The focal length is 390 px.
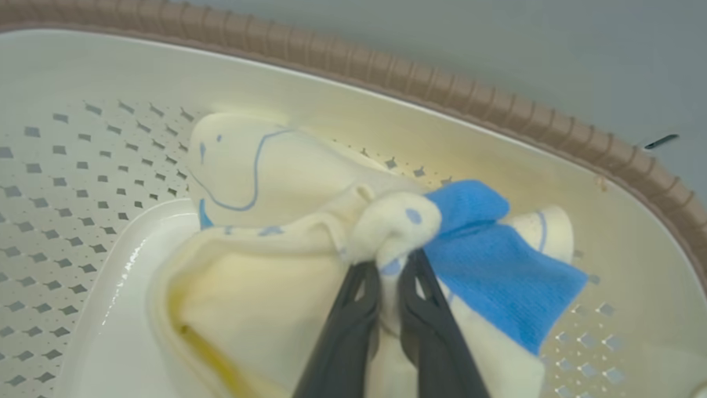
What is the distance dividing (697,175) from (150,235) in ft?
1.05

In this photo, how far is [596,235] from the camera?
121 mm

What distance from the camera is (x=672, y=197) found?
3.90 inches

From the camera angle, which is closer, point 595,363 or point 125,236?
point 595,363

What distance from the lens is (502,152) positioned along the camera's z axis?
0.408 feet

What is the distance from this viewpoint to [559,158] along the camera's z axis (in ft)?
0.38

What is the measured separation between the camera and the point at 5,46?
13.7cm

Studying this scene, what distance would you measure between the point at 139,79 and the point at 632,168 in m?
0.17

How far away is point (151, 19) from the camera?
0.405 feet

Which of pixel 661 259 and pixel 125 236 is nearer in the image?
pixel 661 259

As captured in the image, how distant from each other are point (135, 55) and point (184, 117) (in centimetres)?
2.7

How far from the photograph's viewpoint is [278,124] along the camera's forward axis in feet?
0.46

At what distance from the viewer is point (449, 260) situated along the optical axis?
0.10 m

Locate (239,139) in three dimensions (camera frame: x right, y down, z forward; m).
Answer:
(-0.040, -0.021, 0.140)

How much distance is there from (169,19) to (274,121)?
0.144 ft

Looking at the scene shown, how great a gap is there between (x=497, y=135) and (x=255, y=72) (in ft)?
0.27

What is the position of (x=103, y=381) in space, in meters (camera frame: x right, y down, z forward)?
(-0.129, 0.095, 0.206)

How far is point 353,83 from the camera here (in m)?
0.12

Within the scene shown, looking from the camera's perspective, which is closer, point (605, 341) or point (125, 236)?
point (605, 341)

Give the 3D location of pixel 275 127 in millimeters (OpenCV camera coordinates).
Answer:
(-27, -25, 139)
